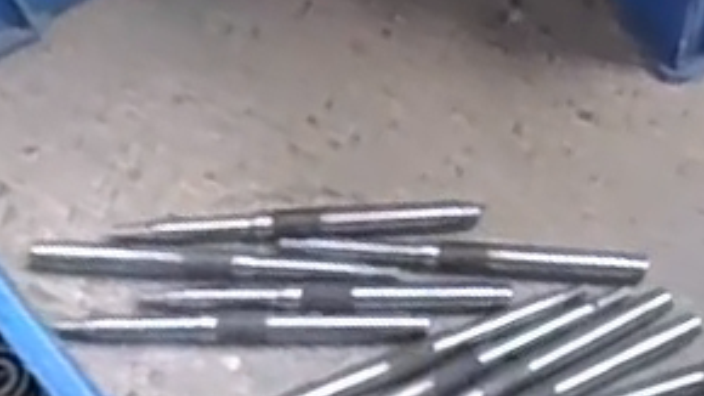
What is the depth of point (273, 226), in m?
0.84
